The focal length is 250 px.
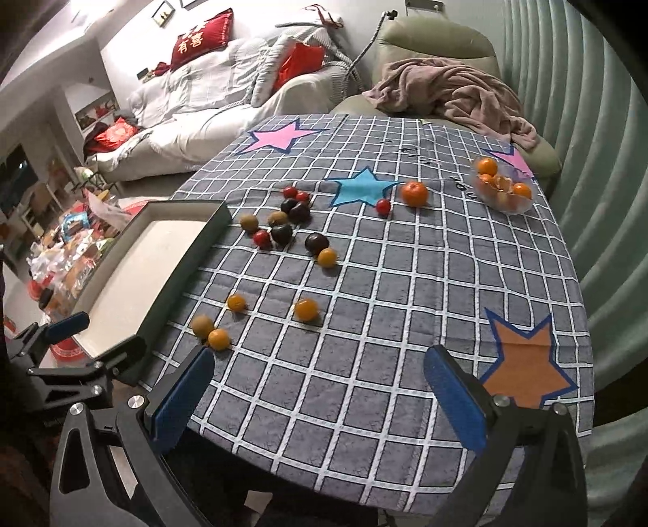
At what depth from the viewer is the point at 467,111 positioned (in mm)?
674

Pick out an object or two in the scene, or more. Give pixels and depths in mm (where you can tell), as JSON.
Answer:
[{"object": "checked tablecloth", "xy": [405, 284], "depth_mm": 260}, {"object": "clear bowl", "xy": [504, 189]}]

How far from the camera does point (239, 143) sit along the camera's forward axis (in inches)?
22.50

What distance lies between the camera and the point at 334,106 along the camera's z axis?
920 millimetres

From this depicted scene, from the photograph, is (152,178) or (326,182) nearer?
(326,182)

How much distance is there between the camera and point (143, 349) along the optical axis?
143 mm

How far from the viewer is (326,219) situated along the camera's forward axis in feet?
1.10

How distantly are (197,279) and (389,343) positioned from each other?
0.25 m

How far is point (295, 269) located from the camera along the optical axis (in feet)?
0.96

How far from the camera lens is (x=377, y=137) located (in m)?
0.49

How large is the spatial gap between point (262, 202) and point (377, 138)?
1.036 ft

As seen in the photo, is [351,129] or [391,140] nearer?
[391,140]

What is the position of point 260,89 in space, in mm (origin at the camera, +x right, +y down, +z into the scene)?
(-299, -980, 1011)

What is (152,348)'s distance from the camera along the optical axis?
24.7 centimetres

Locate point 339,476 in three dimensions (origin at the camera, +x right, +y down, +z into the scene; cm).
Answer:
(1.8, 16.2, 15.5)

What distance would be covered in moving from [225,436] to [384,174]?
0.43 m

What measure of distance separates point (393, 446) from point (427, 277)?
0.18 metres

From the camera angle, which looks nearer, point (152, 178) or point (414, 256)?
point (414, 256)
